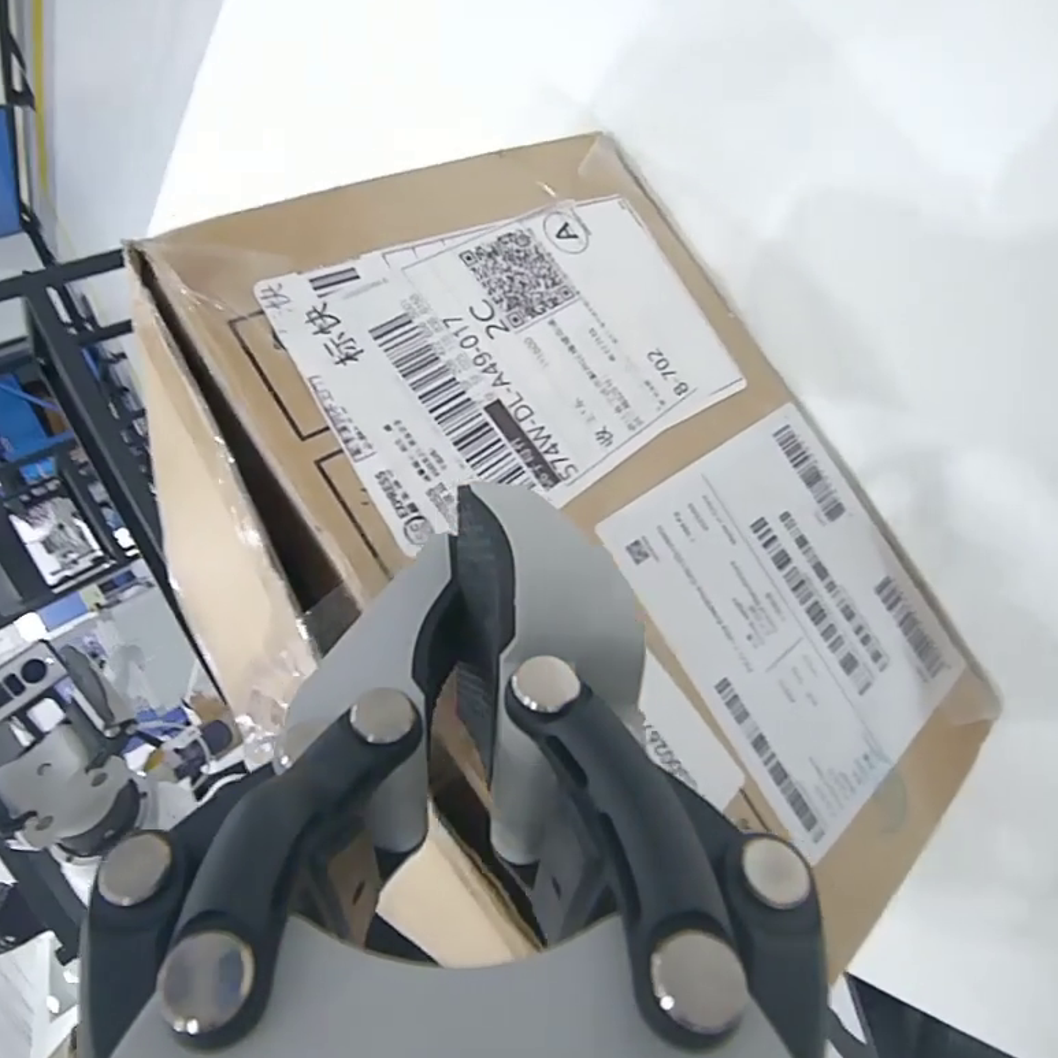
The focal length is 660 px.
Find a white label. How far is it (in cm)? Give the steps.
Pixel: (756, 559)
Edges: (693, 465), (891, 769)
Apparent span = sqrt((891 - 693)^2 + (769 - 465)^2) = 363 px
Actual span: about 9.7 cm
Distance from the camera = focal length * actual span / apparent span = 660 * 9.7 / 363 = 17.6 cm
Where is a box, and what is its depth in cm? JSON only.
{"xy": [367, 348], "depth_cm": 15.6}
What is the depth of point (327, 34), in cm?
31.6
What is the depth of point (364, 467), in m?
0.15
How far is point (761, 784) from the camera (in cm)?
15.8
